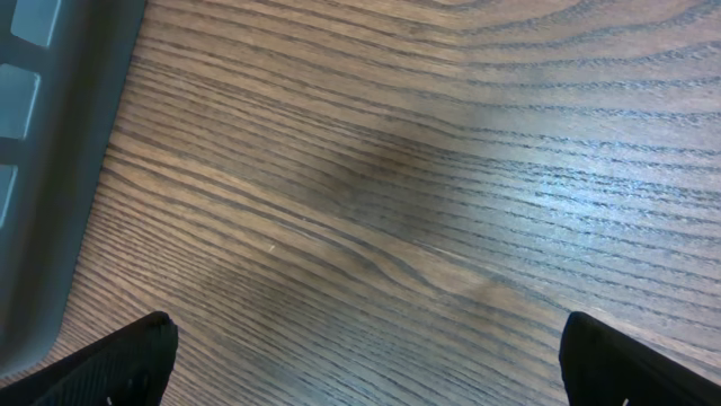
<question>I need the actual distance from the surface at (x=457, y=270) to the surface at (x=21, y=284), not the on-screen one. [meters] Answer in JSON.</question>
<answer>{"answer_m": 0.191}</answer>
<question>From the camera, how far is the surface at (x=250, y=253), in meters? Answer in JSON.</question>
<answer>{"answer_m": 0.169}</answer>
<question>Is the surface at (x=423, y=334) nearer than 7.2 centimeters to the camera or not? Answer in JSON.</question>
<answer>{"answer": false}</answer>
